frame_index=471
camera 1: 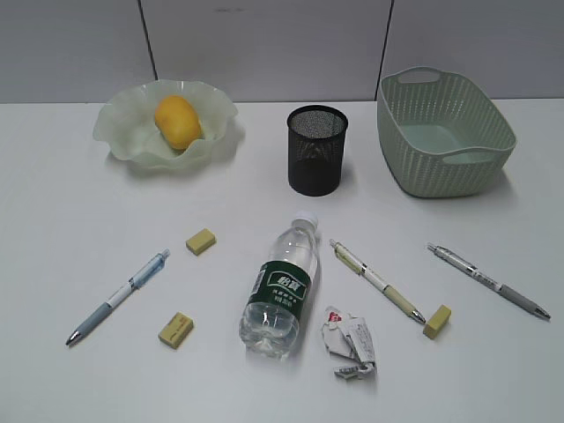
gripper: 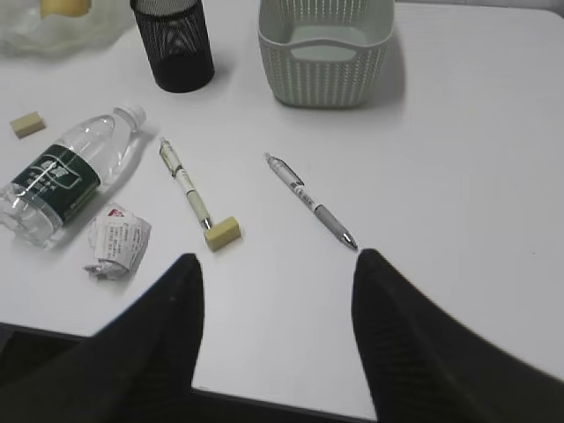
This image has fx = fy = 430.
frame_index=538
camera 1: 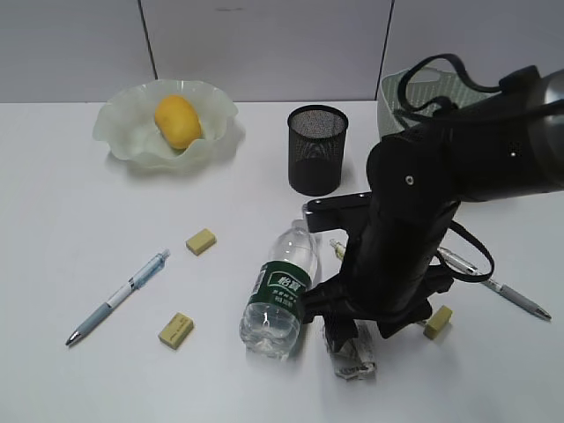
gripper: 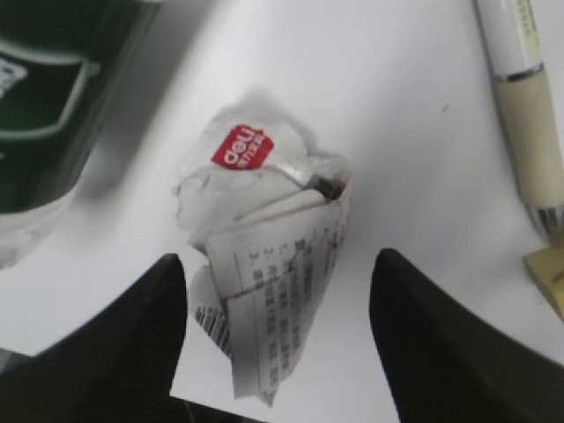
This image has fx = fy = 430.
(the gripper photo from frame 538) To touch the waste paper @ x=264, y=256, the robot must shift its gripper 4 millimetres to the left, 14 millimetres up and 7 millimetres back.
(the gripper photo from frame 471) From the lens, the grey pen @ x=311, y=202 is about 420 millimetres away.
